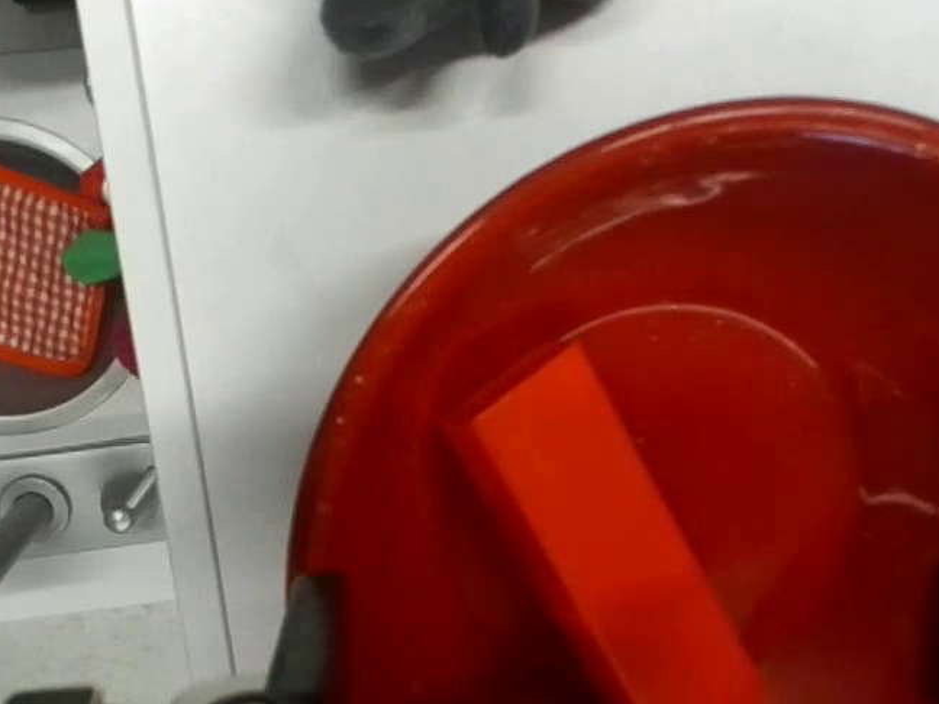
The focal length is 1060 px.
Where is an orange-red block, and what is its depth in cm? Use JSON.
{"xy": [544, 446], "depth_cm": 19.4}
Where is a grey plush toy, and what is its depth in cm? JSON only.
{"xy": [383, 19], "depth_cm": 17.0}
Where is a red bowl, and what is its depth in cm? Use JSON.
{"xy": [860, 316], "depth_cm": 20.0}
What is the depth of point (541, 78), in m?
0.206
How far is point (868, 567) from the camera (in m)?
0.220
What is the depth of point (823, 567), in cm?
22.4
